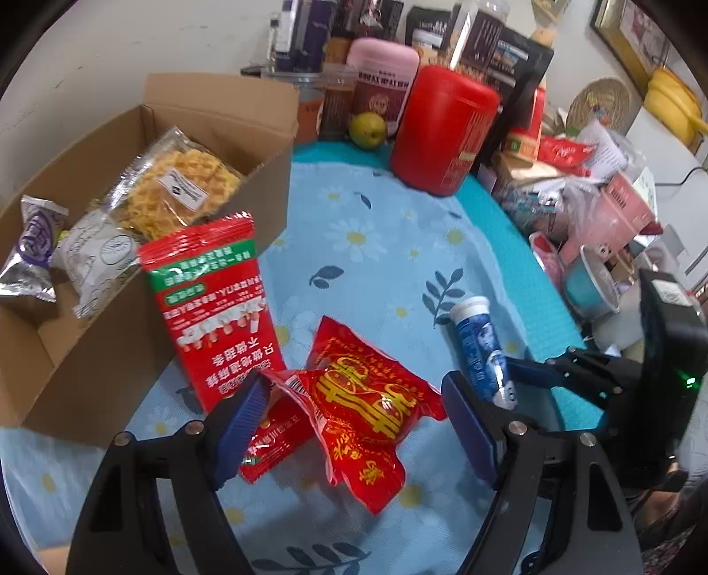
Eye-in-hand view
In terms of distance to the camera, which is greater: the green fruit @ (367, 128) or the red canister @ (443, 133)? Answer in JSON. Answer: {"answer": "green fruit"}
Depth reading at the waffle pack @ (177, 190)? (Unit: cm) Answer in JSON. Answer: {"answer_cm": 13.8}
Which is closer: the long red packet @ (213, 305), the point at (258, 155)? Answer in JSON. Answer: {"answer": "long red packet @ (213, 305)"}
